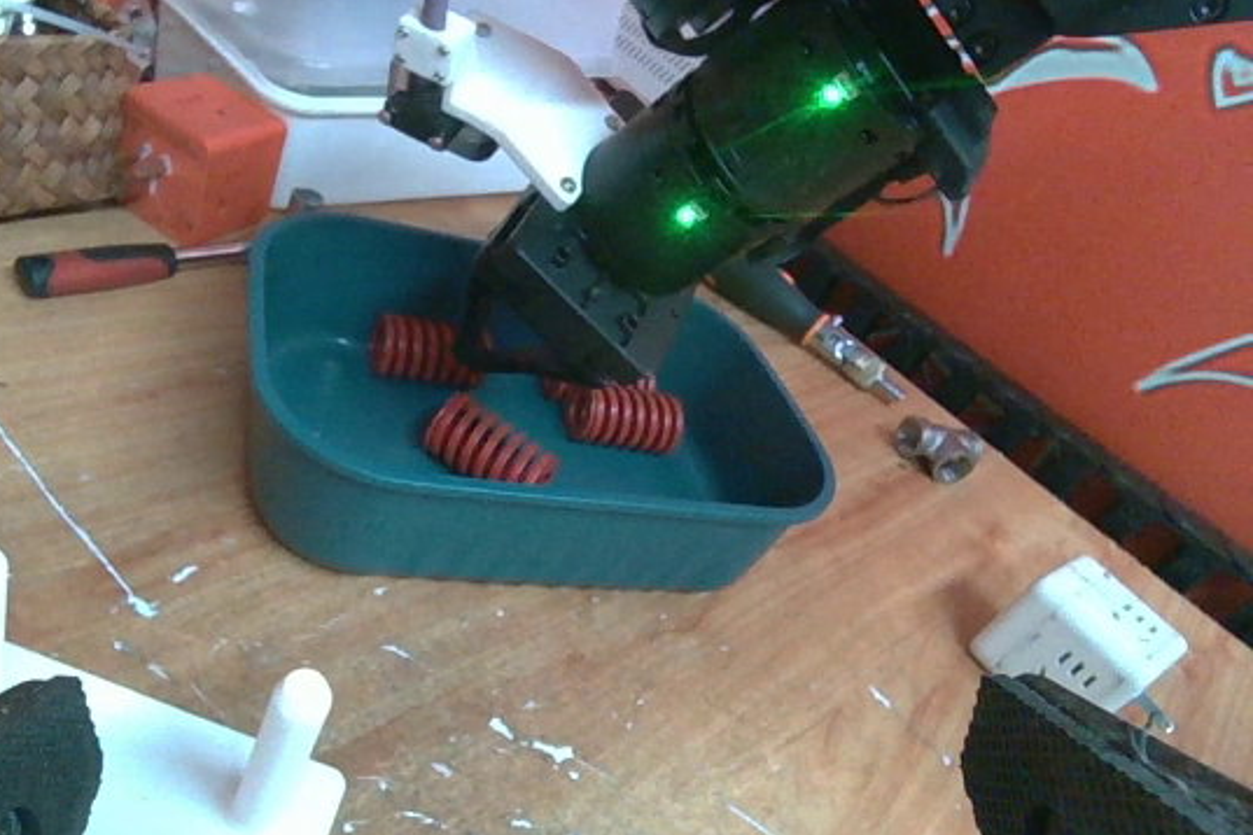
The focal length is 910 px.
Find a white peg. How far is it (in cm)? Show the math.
Pixel: (285, 740)
Edges: (255, 740), (310, 760)
Span in pixels = √((310 - 255)² + (760 - 740)²) = 59 px
Real span ≈ 1.4 cm
Distance from the camera = focal length × real span / span in pixels = 910 × 1.4 / 59 = 21.6 cm
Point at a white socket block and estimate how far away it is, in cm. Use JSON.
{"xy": [1079, 633], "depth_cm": 38.9}
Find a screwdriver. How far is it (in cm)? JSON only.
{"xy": [141, 262], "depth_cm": 40.5}
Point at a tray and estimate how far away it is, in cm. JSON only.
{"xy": [344, 476], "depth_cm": 28.9}
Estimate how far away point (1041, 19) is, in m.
0.20
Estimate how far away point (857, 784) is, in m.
0.34
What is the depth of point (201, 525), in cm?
32.5
